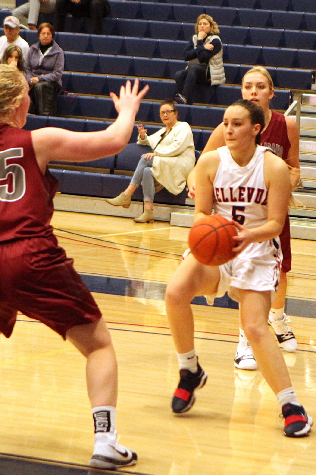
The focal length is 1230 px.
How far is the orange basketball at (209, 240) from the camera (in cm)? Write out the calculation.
Edge pixels: (212, 214), (212, 265)
Physical size ≈ 18.7 cm
Size in pixels = 265 − 214 = 51 px
Depth = focal length × physical size ÷ size in pixels = 1230 × 18.7 ÷ 51 = 451.0 cm
